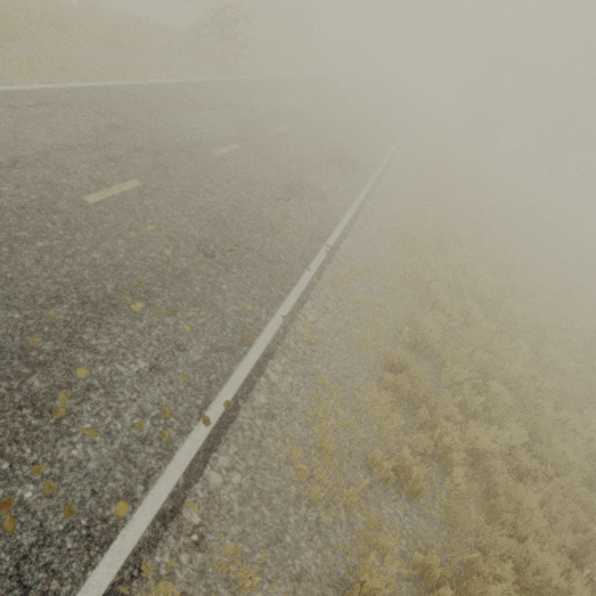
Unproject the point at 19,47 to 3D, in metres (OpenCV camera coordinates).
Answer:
(-7.12, -6.46, 12.57)

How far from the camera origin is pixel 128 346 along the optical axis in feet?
20.5

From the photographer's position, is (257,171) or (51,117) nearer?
(51,117)

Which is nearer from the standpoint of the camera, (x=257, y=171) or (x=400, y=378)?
(x=400, y=378)

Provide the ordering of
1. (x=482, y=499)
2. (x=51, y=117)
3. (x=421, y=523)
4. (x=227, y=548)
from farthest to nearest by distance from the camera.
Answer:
(x=51, y=117), (x=482, y=499), (x=421, y=523), (x=227, y=548)

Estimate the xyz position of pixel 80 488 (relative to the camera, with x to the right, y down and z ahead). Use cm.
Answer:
(-196, 169, 471)

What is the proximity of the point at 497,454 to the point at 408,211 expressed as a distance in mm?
10937

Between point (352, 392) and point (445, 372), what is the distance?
2891 mm

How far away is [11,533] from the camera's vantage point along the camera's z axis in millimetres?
4142

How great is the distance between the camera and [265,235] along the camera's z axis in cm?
1049

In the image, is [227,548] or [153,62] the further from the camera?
[153,62]

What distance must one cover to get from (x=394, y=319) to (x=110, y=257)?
6045 millimetres

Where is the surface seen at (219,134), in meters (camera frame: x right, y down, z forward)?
(-2.18, -4.57, 13.84)

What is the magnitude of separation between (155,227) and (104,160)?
2.11 meters

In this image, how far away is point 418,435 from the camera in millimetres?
7672

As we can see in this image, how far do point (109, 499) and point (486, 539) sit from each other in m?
5.04

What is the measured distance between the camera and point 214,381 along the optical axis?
21.7 feet

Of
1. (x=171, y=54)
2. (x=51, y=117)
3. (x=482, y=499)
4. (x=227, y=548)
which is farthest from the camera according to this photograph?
(x=171, y=54)

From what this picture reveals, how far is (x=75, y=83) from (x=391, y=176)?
43.1 feet

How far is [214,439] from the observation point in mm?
6005

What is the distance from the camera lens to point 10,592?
389 cm
